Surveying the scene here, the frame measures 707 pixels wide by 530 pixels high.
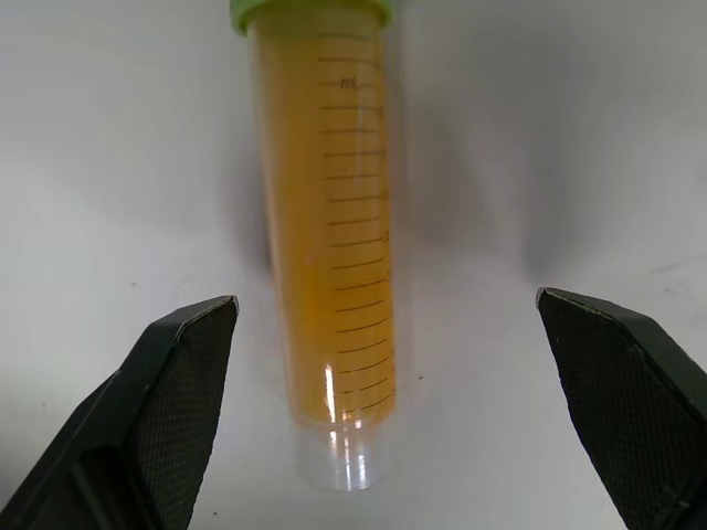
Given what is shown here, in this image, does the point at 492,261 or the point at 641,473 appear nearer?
the point at 641,473

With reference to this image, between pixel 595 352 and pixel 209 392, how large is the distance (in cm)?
7.1

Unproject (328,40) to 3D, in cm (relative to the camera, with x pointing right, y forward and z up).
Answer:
(-0.4, 8.4, 4.3)

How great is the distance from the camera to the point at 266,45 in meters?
0.09

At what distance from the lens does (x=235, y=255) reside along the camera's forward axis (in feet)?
0.40

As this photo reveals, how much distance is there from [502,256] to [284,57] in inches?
2.78

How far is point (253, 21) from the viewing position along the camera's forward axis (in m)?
0.09

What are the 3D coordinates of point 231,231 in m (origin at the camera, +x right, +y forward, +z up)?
(-0.032, 0.120, 0.009)

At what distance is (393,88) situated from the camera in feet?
0.35

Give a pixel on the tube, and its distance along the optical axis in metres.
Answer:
(333,254), 0.095 metres

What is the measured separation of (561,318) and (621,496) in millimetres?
33

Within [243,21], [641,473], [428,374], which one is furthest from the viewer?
[428,374]

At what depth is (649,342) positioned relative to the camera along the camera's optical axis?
6.7 centimetres

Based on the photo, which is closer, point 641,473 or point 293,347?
point 641,473

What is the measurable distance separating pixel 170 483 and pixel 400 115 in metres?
0.09

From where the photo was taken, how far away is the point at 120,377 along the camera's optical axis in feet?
0.21

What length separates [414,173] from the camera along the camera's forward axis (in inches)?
4.35

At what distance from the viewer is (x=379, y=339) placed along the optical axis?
105 mm
